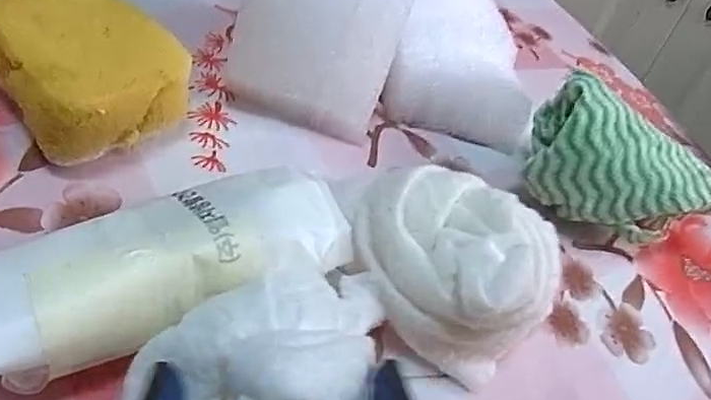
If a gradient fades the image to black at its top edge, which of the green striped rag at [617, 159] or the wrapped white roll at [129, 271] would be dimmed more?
the green striped rag
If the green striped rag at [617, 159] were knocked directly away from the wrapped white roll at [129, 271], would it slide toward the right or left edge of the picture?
right
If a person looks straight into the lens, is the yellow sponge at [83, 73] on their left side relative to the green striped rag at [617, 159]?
no
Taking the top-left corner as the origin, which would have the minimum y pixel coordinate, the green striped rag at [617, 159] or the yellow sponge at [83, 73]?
the yellow sponge
